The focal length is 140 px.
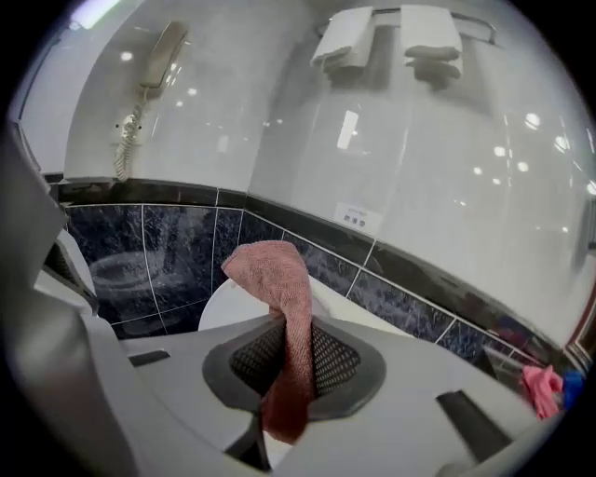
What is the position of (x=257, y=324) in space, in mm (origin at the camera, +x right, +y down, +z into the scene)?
(-28, 55, 84)

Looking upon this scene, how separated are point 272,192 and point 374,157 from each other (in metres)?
0.30

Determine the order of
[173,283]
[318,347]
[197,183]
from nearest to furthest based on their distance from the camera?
[318,347] < [197,183] < [173,283]

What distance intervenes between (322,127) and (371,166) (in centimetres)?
17.1

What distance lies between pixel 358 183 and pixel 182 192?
1.516 ft

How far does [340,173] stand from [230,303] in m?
0.34

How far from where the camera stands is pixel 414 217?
215 mm

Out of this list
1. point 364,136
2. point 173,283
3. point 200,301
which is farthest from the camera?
point 200,301

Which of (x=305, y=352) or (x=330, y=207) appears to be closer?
(x=305, y=352)

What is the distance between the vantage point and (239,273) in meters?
0.11

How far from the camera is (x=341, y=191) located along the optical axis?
29.4 cm

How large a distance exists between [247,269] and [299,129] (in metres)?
0.41

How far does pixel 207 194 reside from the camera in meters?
0.38

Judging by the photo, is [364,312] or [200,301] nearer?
[364,312]

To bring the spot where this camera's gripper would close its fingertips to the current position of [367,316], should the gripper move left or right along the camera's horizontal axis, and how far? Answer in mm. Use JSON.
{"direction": "right", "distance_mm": 139}

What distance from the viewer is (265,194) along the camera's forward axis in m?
0.44

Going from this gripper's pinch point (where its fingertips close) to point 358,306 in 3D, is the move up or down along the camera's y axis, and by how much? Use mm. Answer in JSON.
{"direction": "down", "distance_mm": 92}

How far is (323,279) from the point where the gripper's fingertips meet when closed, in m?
0.24

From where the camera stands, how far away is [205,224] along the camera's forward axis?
419 mm

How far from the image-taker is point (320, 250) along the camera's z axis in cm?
33.6

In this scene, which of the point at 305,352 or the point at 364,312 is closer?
the point at 305,352

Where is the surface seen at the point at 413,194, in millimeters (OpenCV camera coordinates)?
(210, -89, 212)

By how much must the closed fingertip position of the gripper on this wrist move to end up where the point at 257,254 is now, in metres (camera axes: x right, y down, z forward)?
(-0.027, -0.043, 0.003)

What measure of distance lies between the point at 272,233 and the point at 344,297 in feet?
0.90

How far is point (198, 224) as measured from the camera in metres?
0.40

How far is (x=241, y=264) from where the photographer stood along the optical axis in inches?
4.23

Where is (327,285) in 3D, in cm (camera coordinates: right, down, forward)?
(6.7, 10.7, 33.3)
